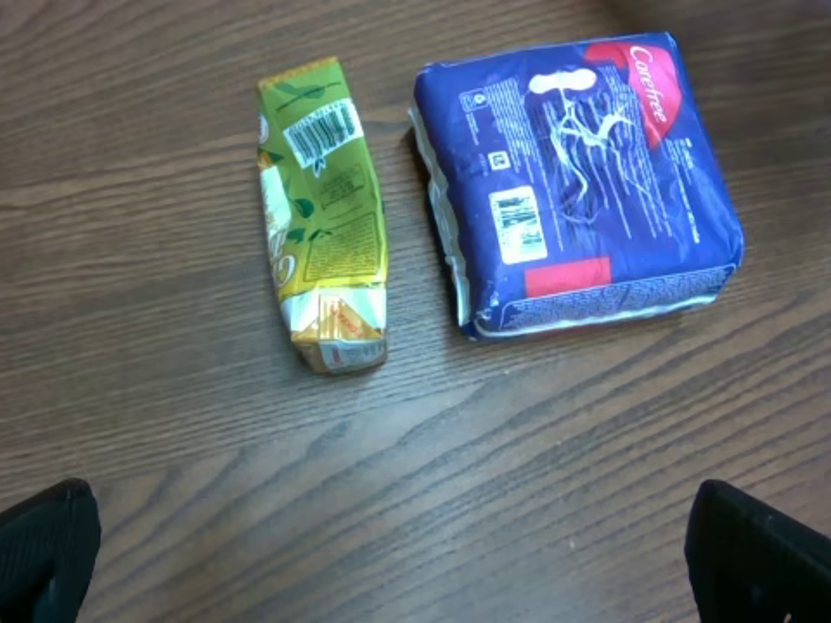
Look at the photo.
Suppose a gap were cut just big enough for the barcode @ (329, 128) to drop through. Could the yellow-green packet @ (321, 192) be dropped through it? no
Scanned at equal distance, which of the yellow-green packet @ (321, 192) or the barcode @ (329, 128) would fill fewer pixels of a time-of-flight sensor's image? the barcode
